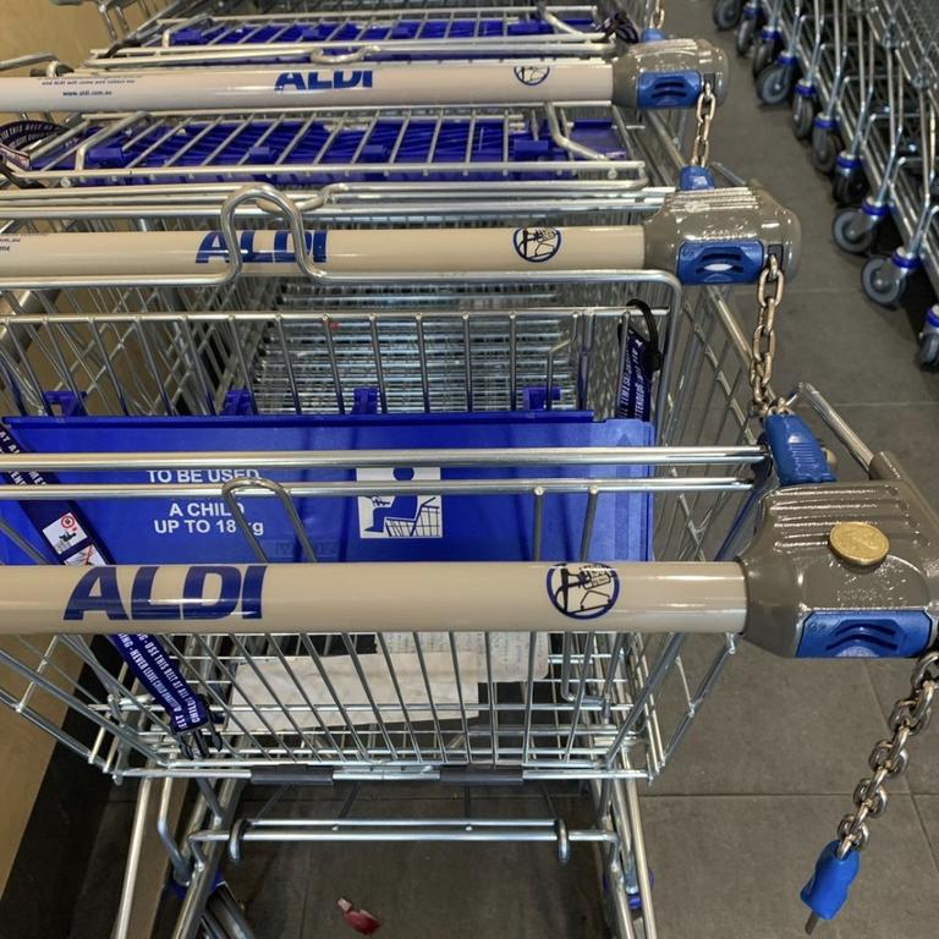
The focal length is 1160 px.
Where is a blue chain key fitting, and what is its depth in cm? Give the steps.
Pixel: (829, 884)
Endpoints: (808, 933), (849, 851)
Size in the image = sqrt((849 - 808)^2 + (933 - 851)^2) = 92 px
Physical size ≈ 4.1 cm
Distance = focal length * physical size / size in the image = 1160 * 4.1 / 92 = 51.7 cm
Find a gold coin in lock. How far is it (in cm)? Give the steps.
Pixel: (858, 543)
Endpoints: (828, 534), (888, 552)
Size in the image = sqrt((888 - 828)^2 + (552 - 534)^2) = 63 px
Physical size ≈ 2.5 cm
Distance = focal length * physical size / size in the image = 1160 * 2.5 / 63 = 46.0 cm
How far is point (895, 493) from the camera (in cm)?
49.4
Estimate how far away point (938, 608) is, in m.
0.463
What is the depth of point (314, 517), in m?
0.621
